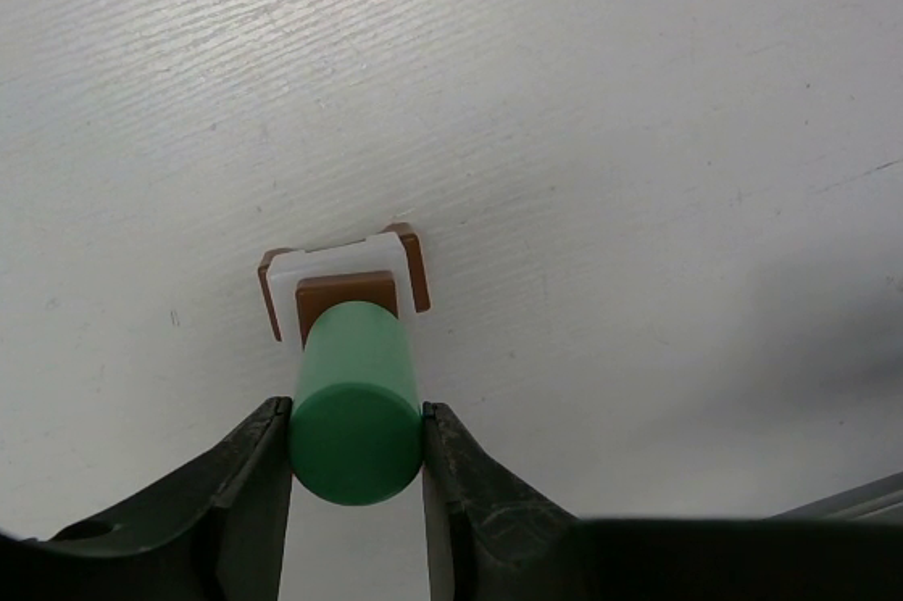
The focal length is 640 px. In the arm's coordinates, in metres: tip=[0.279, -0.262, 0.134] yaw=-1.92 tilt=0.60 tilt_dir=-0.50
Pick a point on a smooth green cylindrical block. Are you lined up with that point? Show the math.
Smooth green cylindrical block: pixel (355, 422)
Going straight down, the gripper lands at: (358, 415)
Error right in the picture ≈ -0.002 m
Error up in the picture ≈ 0.006 m
Picture right, in the arm's axes = (cos(yaw), sin(yaw)) = (cos(-1.92), sin(-1.92)) = (-0.342, -0.940)
Picture up, in the arm's axes = (-sin(yaw), cos(yaw)) = (0.940, -0.342)
Move = error right · picture right + error up · picture up = -0.002 · (-0.342, -0.940) + 0.006 · (0.940, -0.342) = (0.006, 0.000) m
New position = tip + move = (0.279, -0.262) + (0.006, 0.000) = (0.285, -0.262) m
Distance to move = √(0.006² + 0.000²) = 0.006 m
Lined up (within 0.02 m)? 0.006 < 0.02, so yes
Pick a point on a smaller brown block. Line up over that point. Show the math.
Smaller brown block: pixel (320, 294)
Going straight down, the gripper lands at: (358, 415)
Error right in the picture ≈ -0.008 m
Error up in the picture ≈ 0.019 m
Picture right, in the arm's axes = (cos(yaw), sin(yaw)) = (cos(-1.92), sin(-1.92)) = (-0.342, -0.940)
Picture up, in the arm's axes = (-sin(yaw), cos(yaw)) = (0.940, -0.342)
Move = error right · picture right + error up · picture up = -0.008 · (-0.342, -0.940) + 0.019 · (0.940, -0.342) = (0.021, 0.001) m
New position = tip + move = (0.279, -0.262) + (0.021, 0.001) = (0.300, -0.261) m
Distance to move = √(0.021² + 0.001²) = 0.021 m
Lined up before the move (within 0.02 m)? 0.021 ≥ 0.02, so no
